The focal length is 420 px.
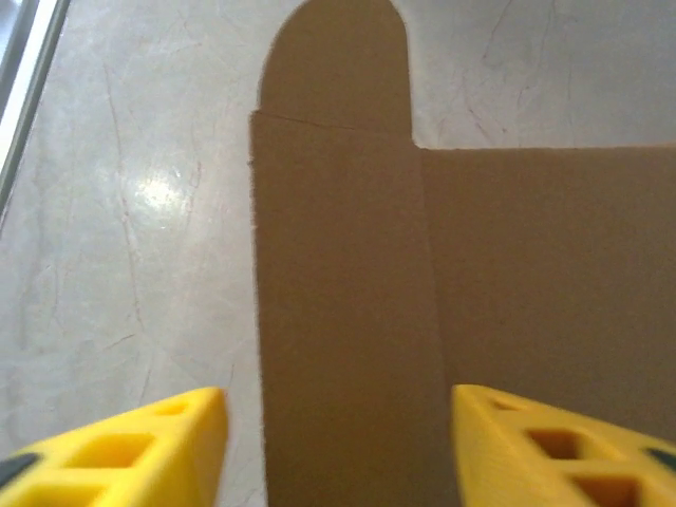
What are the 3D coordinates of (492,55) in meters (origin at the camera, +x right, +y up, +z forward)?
(0.078, 0.098, 0.202)

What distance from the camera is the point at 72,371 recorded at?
0.628ft

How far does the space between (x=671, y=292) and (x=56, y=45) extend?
305mm

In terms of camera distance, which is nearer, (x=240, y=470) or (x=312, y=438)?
(x=312, y=438)

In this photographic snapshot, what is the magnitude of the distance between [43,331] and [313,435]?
0.546ft

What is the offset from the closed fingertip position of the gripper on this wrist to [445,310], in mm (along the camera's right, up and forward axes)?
(34, 18, 38)

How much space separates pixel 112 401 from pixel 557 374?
18.5cm

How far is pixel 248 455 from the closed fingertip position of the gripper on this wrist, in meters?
0.111

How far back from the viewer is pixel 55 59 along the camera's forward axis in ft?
0.705

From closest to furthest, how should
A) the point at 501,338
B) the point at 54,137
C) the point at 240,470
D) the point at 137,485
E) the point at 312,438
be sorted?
the point at 137,485 → the point at 312,438 → the point at 501,338 → the point at 240,470 → the point at 54,137

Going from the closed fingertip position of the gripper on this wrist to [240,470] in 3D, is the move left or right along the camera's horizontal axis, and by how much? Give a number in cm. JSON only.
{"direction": "left", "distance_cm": 4.2}

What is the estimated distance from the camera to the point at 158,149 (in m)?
0.205

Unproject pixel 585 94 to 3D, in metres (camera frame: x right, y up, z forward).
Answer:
(0.121, 0.077, 0.197)

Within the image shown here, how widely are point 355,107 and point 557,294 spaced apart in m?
0.095

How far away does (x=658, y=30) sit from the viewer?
0.200 m

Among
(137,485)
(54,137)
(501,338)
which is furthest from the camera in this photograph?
(54,137)

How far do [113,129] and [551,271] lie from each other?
209mm

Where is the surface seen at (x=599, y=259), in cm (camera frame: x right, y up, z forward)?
(9.6, -0.2, 14.8)

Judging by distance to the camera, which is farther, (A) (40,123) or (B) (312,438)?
(A) (40,123)

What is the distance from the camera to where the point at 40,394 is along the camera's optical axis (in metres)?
0.191

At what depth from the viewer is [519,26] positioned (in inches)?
8.02

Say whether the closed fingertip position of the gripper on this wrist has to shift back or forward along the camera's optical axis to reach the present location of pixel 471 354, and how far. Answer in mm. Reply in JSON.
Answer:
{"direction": "forward", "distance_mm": 39}

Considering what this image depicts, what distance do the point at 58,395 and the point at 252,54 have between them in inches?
7.44

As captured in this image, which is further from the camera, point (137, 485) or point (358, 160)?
point (358, 160)

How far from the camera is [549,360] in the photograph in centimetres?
13.8

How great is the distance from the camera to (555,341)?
140 mm

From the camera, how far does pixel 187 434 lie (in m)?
0.072
